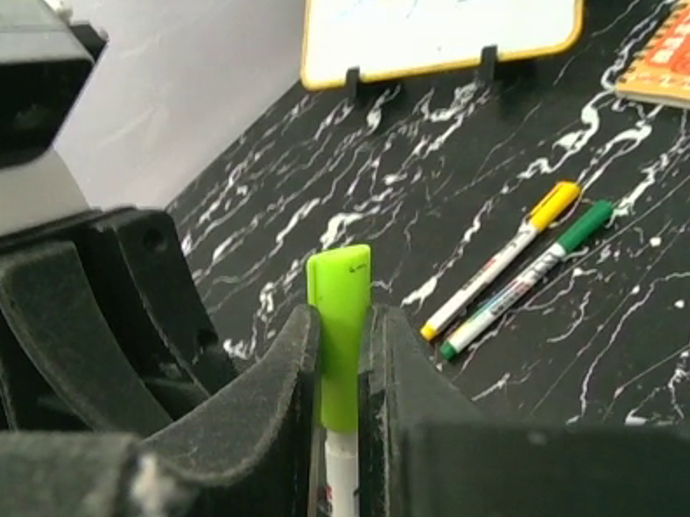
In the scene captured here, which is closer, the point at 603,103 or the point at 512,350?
the point at 512,350

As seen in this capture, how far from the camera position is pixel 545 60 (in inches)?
22.51

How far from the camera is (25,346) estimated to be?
0.161 metres

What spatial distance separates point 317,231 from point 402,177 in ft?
0.280

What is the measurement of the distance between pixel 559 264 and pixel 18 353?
335mm

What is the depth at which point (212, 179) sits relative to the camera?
0.746 m

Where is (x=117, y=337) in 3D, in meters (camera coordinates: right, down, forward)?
(-0.061, 0.021, 0.190)

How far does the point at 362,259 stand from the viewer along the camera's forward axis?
0.472 feet

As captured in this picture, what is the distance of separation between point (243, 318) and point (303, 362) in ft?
1.511

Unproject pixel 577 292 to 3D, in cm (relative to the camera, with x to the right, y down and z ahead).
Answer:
(13.9, 2.0, 40.5)

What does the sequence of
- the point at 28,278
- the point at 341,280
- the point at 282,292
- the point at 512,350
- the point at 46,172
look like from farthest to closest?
1. the point at 282,292
2. the point at 512,350
3. the point at 46,172
4. the point at 28,278
5. the point at 341,280

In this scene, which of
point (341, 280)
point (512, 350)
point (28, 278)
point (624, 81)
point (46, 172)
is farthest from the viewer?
point (624, 81)

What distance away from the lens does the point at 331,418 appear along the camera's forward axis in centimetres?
15.2

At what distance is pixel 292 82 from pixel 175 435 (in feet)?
2.475

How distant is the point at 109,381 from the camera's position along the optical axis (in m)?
0.169

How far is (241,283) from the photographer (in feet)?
1.938

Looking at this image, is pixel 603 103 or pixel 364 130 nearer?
pixel 603 103

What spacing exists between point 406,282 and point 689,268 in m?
0.188

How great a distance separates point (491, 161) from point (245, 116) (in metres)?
0.362

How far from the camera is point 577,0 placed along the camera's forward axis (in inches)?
20.56

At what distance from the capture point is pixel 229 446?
0.244 ft

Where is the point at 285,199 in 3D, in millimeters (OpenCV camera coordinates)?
(-55, -55, 643)
